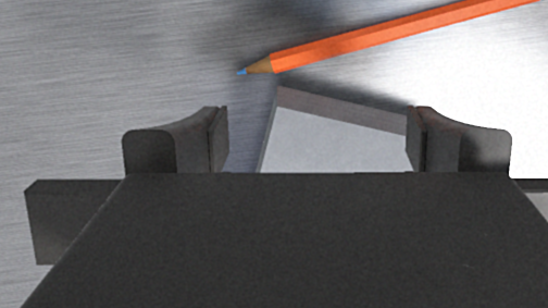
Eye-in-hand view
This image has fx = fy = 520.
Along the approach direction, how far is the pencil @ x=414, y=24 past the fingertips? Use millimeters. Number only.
37
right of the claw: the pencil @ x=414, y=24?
Yes
